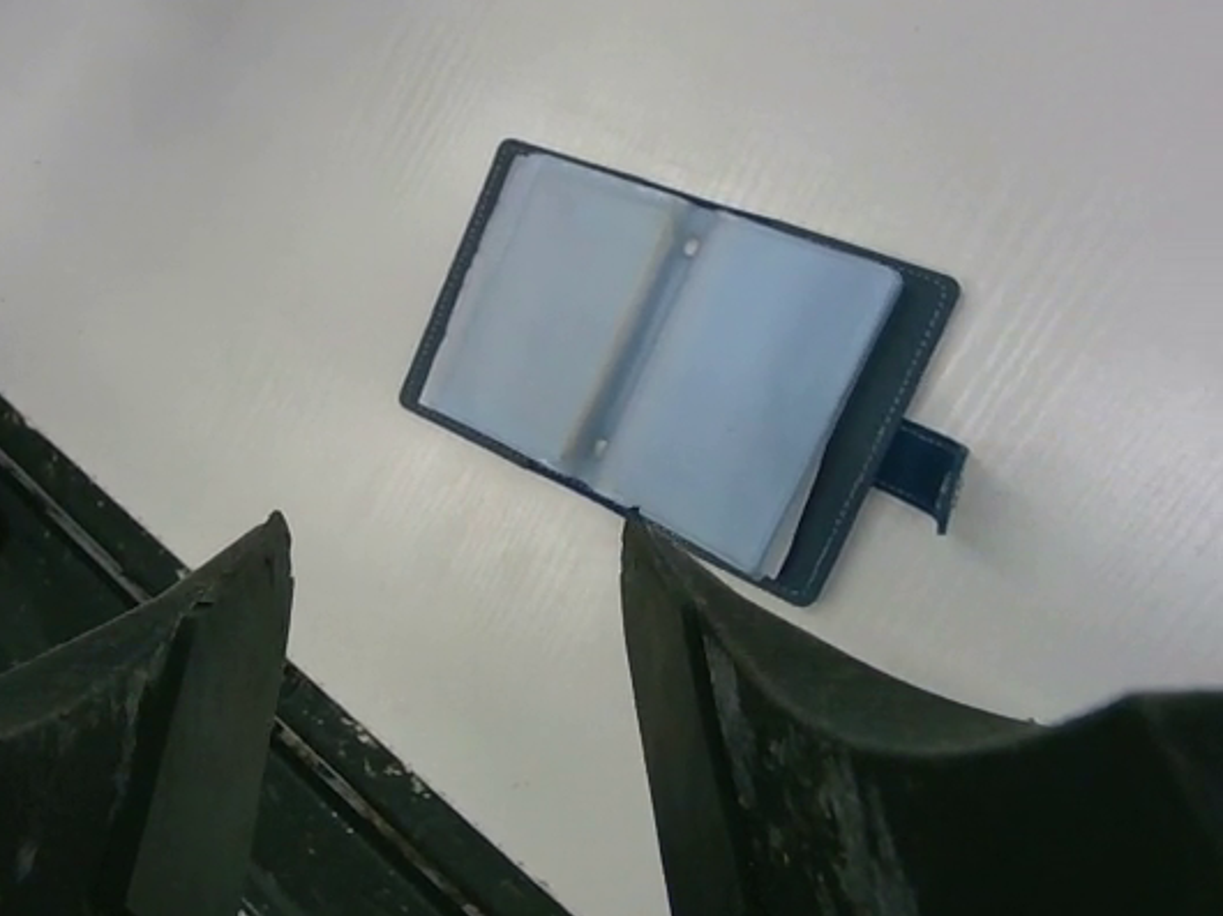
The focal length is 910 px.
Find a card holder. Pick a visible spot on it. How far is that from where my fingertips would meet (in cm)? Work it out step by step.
Where the fingertips would meet: at (453, 547), depth ≈ 14.9 cm
Card holder: at (707, 365), depth ≈ 27.4 cm
Forward = object depth - fingertip depth = 27.4 - 14.9 = 12.5 cm
Right of the fingertips ≈ 7.1 cm
Down from the fingertips ≈ -3.8 cm
Distance = sqrt(forward^2 + right^2 + down^2) = sqrt(12.5^2 + 7.1^2 + (-3.8)^2) = 14.9 cm
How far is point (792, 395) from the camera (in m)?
0.26
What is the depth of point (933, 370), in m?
0.26
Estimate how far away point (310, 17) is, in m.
0.37
